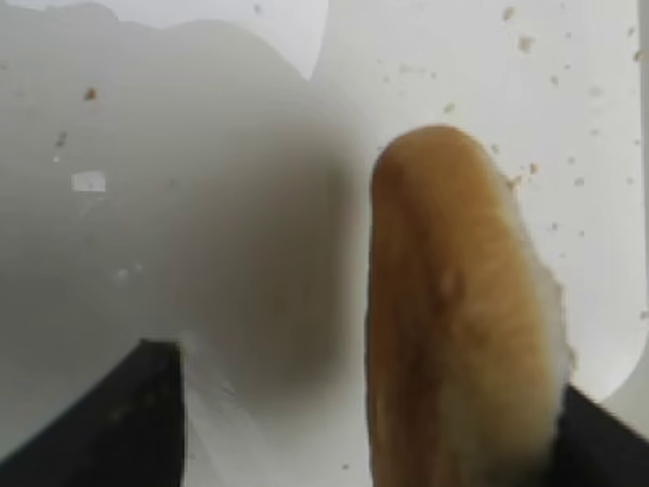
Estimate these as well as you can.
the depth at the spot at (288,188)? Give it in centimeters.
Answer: Roughly 16.2cm.
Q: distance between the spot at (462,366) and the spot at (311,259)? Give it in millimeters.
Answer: It's about 78mm.
